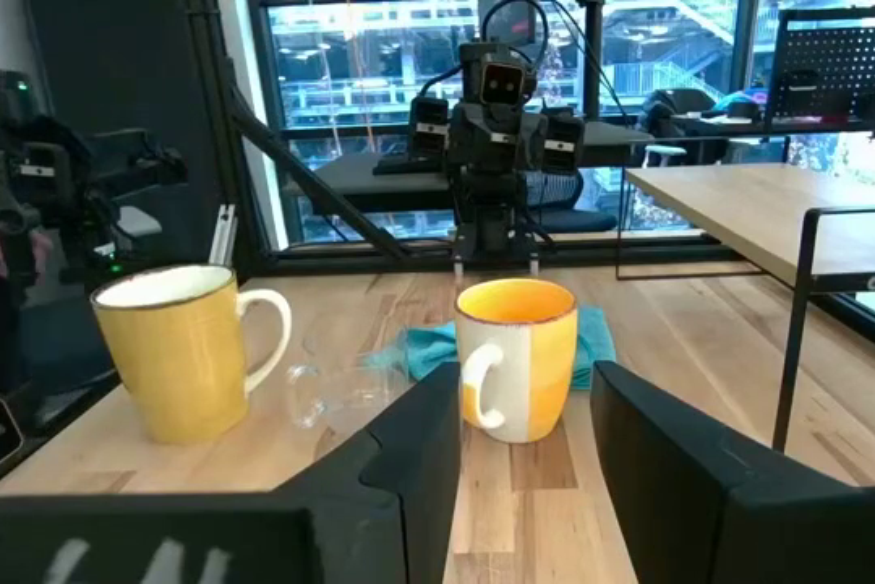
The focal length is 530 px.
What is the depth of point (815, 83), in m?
2.14
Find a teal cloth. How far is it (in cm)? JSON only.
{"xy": [428, 343], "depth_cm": 52.1}
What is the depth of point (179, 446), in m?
0.40
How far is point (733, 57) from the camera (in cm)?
335.3
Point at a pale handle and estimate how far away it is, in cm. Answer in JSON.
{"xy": [251, 297], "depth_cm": 40.4}
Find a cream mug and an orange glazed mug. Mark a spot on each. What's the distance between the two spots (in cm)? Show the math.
Cream mug: pixel (169, 309), depth ≈ 35.4 cm
Orange glazed mug: pixel (507, 331), depth ≈ 33.8 cm
Offset in the image plane ≈ 22.9 cm
Depth offset = 35.4 − 33.8 = 1.6 cm
Distance = √(offset in the image plane² + depth offset²) = √(22.9² + 1.6²) = 23.0 cm
